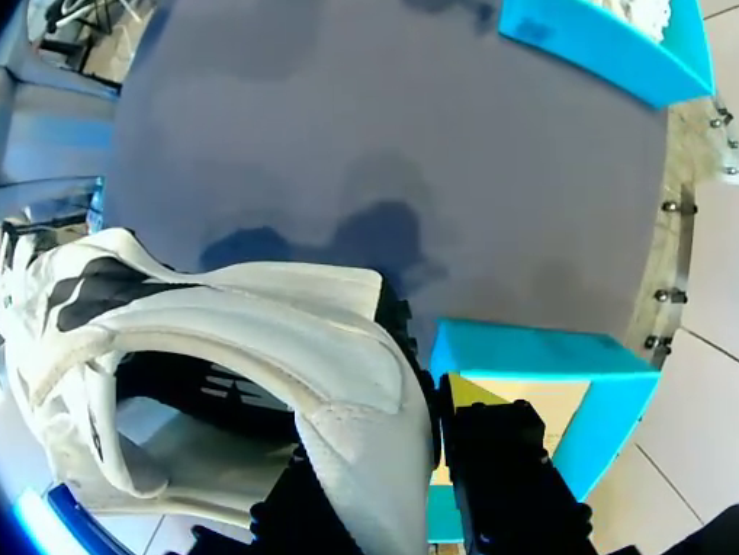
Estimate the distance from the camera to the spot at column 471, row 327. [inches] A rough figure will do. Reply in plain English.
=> The depth of the spot at column 471, row 327 is 15 inches.
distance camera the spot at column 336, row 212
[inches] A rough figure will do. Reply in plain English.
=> In this image, the depth of the spot at column 336, row 212 is roughly 15 inches.
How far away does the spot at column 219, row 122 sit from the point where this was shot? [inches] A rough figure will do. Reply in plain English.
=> The range from the camera to the spot at column 219, row 122 is 14 inches.
